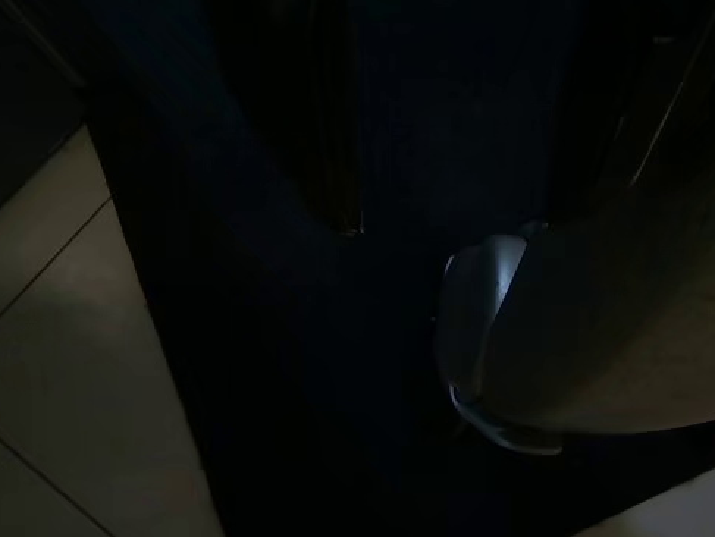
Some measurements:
Taking pixel <706, 85> as the reference, pixel <585, 388> is farther away by 10.1 cm.
Pixel <331, 207> lies at roughly 9.7 cm from the camera.
Pixel <94, 217> and pixel <426, 132> sit about 38.8 cm from each other.
Pixel <426, 132> appears at a camera distance of 65.3 cm.
From the lens, pixel <291, 254> is about 64.5 cm away.
Pixel <94, 217> sits 68.5 cm from the camera.
In this image, the depth of pixel <91, 260> is roughly 67.1 cm.
